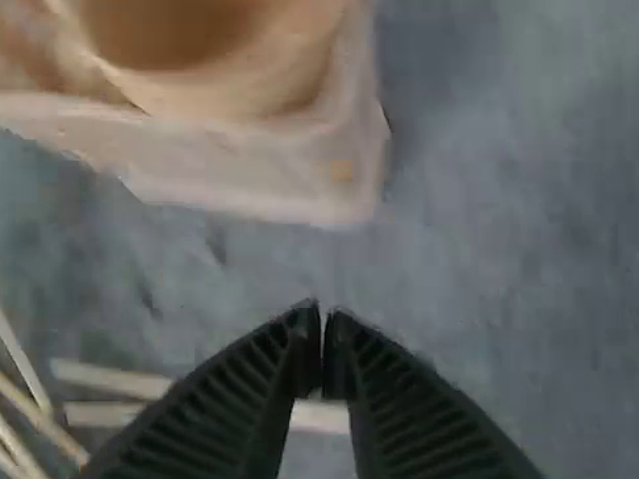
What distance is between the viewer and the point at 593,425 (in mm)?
285

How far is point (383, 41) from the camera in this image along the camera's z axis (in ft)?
1.103

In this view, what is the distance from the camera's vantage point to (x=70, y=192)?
36.8cm

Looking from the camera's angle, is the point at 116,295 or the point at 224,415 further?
the point at 116,295

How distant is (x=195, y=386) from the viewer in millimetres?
103

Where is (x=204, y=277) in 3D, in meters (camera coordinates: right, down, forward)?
(-0.063, 0.021, 0.333)

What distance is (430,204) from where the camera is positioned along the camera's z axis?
1.051 ft

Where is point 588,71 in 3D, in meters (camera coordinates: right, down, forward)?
(0.143, -0.089, 0.309)

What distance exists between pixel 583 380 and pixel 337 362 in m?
0.217

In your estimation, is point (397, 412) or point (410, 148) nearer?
point (397, 412)

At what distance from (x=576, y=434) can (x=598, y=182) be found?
126 millimetres

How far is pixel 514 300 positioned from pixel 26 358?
10.84 inches

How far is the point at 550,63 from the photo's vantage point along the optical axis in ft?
1.030

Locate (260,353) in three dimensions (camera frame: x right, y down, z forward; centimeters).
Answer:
(-1.1, 2.1, 11.2)

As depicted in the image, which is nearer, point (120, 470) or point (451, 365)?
point (120, 470)

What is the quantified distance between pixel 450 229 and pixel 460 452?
0.776 feet

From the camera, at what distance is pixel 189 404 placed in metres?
0.099

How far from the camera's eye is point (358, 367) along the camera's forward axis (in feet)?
0.357

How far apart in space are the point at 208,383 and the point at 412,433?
3.6 centimetres

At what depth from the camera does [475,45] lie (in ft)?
1.058

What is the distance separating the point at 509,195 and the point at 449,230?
0.122ft
